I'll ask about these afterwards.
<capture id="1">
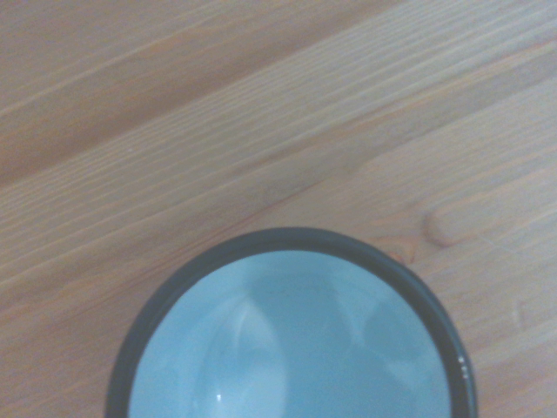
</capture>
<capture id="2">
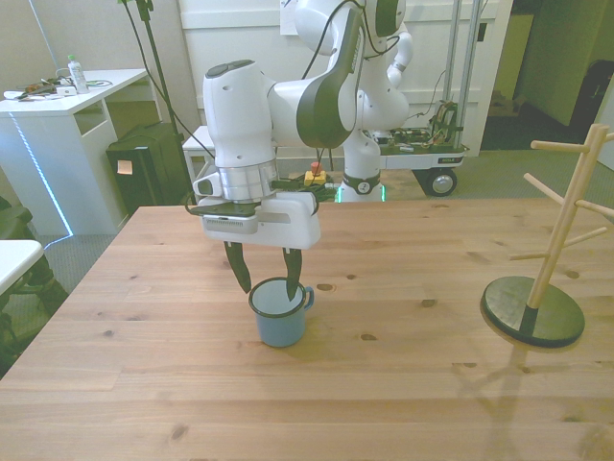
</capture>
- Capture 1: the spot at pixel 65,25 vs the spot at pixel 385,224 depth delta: 1.6 inches
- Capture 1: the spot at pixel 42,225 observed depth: 9.2 inches
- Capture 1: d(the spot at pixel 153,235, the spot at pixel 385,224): 3.8 inches
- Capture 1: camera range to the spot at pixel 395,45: 9.0 inches
